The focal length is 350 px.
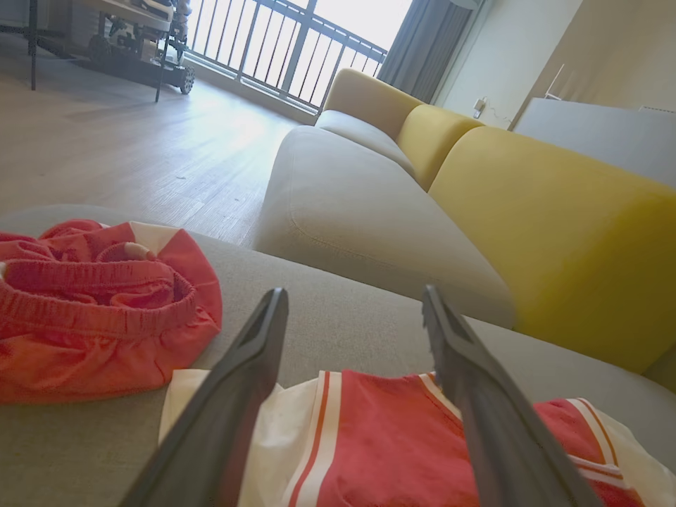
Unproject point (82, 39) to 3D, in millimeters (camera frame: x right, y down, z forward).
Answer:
(-1773, -1493, 2429)

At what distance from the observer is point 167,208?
1.181m

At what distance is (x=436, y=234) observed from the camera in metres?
0.868

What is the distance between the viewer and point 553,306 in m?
0.717

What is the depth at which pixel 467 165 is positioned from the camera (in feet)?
4.510

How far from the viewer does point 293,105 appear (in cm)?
360.6

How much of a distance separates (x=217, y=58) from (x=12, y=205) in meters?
3.248

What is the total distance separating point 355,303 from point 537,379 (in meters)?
0.234

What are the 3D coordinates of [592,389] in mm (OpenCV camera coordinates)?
(335, 179, 423)

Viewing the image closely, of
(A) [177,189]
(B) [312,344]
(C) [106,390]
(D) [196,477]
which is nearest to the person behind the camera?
(D) [196,477]

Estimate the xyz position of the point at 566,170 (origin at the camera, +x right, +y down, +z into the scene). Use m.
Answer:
(0.583, -0.212, 0.853)

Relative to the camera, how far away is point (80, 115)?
1547mm

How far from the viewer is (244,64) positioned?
3574 mm

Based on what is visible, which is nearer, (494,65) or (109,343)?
(109,343)

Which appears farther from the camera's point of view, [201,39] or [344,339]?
[201,39]

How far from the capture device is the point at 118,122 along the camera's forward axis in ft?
5.467

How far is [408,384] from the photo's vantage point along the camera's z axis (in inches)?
10.08

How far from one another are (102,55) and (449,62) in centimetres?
283.3

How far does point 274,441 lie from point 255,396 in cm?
14.9

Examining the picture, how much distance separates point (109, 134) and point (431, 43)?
116.15 inches

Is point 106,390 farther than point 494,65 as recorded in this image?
No

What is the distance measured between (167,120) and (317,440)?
2.174 m

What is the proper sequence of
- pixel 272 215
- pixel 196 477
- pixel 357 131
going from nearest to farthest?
1. pixel 196 477
2. pixel 272 215
3. pixel 357 131
